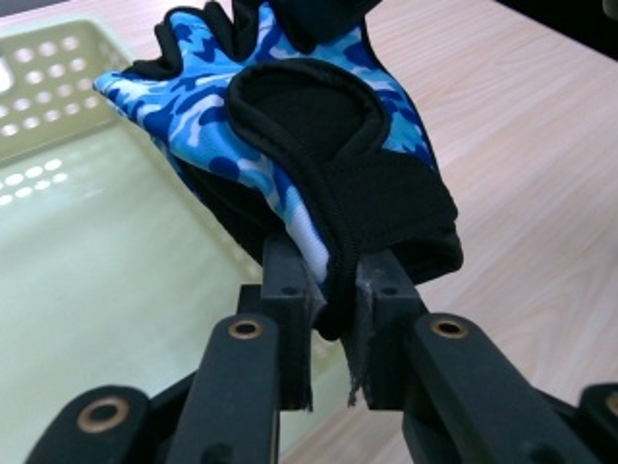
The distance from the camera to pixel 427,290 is 27.7 centimetres.
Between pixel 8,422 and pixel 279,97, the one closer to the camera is pixel 279,97.
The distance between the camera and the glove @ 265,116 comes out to 8.5 centimetres.
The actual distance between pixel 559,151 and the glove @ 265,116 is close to 37.8 centimetres.
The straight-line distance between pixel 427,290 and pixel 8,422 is 24.6 centimetres.
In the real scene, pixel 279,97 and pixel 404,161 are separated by 3.2 centimetres, point to point.
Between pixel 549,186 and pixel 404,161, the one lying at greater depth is pixel 549,186.
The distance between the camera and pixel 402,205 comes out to 8.8 centimetres.
